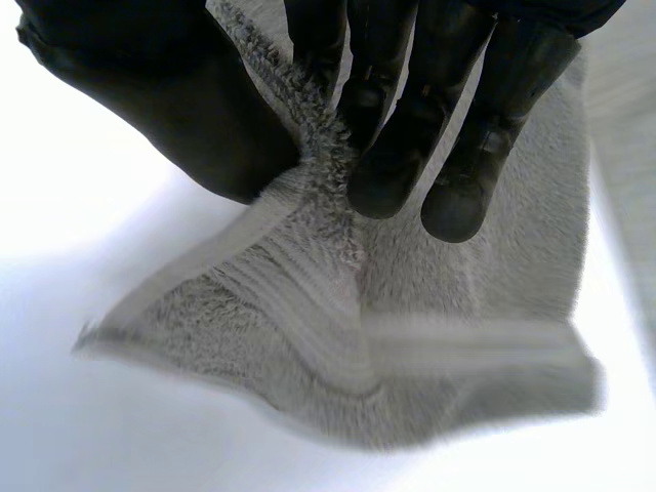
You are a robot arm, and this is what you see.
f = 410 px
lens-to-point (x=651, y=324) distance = 19 inches
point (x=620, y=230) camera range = 21 inches
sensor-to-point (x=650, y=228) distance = 20 inches
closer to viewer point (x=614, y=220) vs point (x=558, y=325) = Point (x=558, y=325)
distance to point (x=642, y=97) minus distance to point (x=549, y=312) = 5 inches
